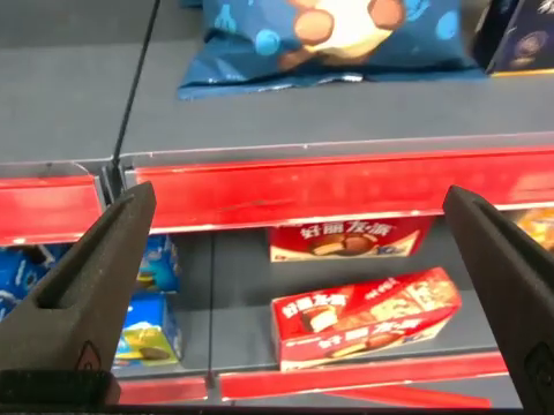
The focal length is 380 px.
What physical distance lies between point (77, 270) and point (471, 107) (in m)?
0.218

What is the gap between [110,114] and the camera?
219 mm

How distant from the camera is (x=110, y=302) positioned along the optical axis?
0.087m

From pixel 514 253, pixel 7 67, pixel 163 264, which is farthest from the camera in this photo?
pixel 163 264

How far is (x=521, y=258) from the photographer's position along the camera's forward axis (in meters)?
0.090

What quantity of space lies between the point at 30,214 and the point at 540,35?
310mm

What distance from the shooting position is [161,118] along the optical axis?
216mm

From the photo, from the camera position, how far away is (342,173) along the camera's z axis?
0.652ft

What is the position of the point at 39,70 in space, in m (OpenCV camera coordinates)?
(-0.159, -0.091, 0.249)

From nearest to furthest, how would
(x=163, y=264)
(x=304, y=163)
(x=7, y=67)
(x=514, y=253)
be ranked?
(x=514, y=253) < (x=304, y=163) < (x=7, y=67) < (x=163, y=264)

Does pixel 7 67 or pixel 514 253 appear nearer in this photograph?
pixel 514 253

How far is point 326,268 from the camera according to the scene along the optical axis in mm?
542

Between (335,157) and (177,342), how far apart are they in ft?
1.183

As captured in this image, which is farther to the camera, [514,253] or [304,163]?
[304,163]

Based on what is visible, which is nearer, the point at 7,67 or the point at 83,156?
the point at 83,156

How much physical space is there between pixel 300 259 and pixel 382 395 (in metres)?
0.212

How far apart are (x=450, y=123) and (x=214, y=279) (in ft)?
1.332

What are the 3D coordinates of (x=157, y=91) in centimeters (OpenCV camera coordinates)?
(-7.4, -7.2, 23.2)

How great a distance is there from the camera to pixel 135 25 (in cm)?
28.2

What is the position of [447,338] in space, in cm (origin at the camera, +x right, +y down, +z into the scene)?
(21.9, 16.9, 48.4)

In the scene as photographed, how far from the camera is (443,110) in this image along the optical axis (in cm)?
21.7

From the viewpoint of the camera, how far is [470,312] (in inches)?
19.78

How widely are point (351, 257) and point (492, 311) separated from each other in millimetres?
460
